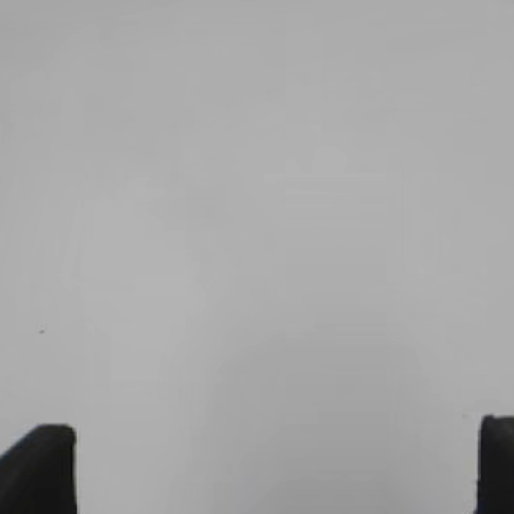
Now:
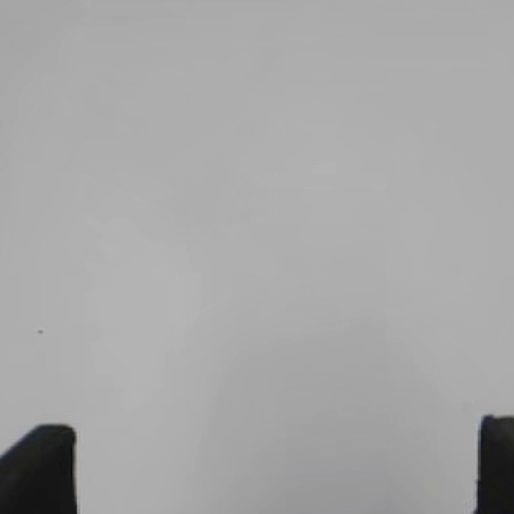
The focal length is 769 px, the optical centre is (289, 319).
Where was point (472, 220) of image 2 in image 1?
[472, 221]
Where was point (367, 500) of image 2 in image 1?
[367, 500]
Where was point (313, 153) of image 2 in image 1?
[314, 153]
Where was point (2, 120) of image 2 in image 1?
[4, 120]
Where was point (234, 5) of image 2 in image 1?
[236, 6]
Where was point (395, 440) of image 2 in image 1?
[395, 441]
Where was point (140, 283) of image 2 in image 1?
[141, 283]
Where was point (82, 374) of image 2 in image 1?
[83, 374]
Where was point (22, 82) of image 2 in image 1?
[24, 82]
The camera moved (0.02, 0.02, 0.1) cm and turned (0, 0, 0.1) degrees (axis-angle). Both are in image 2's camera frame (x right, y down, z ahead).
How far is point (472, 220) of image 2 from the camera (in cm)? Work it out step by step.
Same point in image 1: (472, 221)
Lens distortion: small
With the camera's turn undone = (472, 221) rotated by (0, 0, -0.1) degrees = (472, 221)
Parallax in y = 221 − 220 = 1 px, too small to triangulate
Depth ≈ 46.6 cm
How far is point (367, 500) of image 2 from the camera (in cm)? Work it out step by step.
Same point in image 1: (367, 500)
Lens distortion: small
With the camera's turn undone = (367, 500) rotated by (0, 0, -0.1) degrees = (367, 500)
Parallax in x = 367 − 367 = 0 px, too small to triangulate
Depth ≈ 35.5 cm
